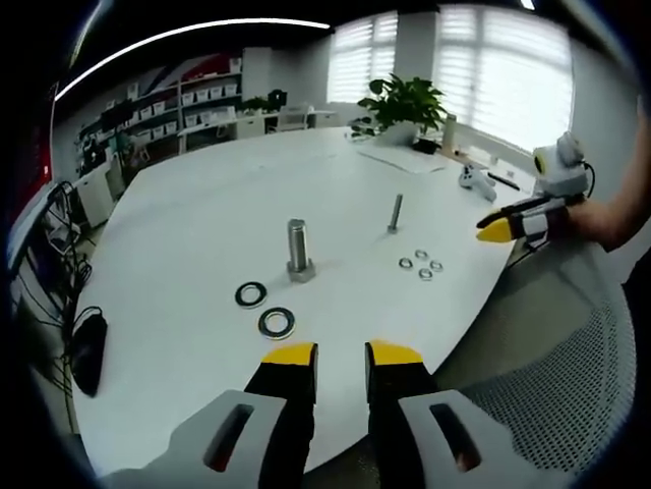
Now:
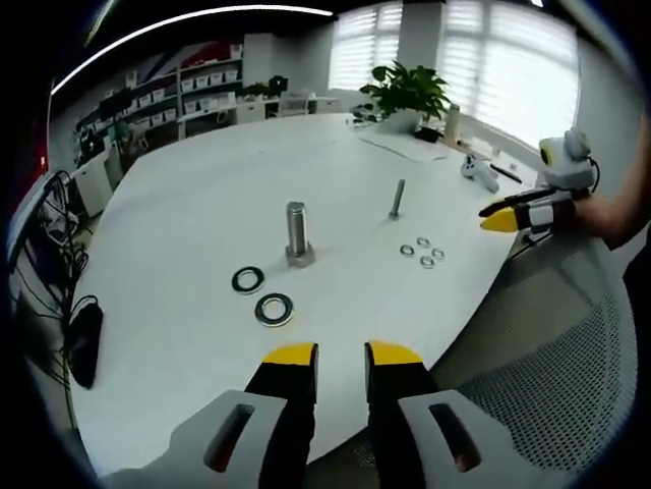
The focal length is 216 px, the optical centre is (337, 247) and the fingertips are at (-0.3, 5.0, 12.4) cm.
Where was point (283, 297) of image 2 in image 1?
[286, 311]
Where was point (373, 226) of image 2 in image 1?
[372, 240]
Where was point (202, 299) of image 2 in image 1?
[206, 312]
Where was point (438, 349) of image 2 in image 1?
[438, 359]
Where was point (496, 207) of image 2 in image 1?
[492, 218]
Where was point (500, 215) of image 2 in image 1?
[496, 226]
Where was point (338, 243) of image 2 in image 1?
[337, 257]
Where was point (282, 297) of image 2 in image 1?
[284, 311]
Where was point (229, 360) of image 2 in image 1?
[232, 371]
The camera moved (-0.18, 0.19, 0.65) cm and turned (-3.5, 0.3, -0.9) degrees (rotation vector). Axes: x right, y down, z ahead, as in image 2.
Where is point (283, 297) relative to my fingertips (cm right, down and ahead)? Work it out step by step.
Same point in image 1: (286, 311)
Lens distortion: small
Without the rotation = (286, 311) rotated by (3.5, -0.3, 0.9) degrees = (285, 296)
Disparity in x = 285 - 283 = 2 px, too small to triangulate
Depth by eye ≈ 20.1 cm
Right of the camera ≈ -5.2 cm
Down from the camera ≈ 4.9 cm
Offset = (right, down, depth) - fingertips = (-5.2, 4.9, 20.1) - (-0.3, 5.0, 12.4) = (-4.9, -0.1, 7.7) cm
Between the fingers? no
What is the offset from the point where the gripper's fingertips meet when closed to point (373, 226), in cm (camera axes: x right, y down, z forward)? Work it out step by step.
Same point in image 1: (372, 240)
Lens distortion: small
Without the rotation = (372, 240) rotated by (3.5, -0.3, 0.9) degrees = (371, 227)
Disparity in x = 371 - 373 = -2 px, too small to triangulate
Depth by eye ≈ 29.7 cm
Right of the camera ≈ 5.1 cm
Down from the camera ≈ -2.9 cm
Offset = (right, down, depth) - fingertips = (5.1, -2.9, 29.7) - (-0.3, 5.0, 12.4) = (5.4, -7.9, 17.3) cm
Between the fingers? no
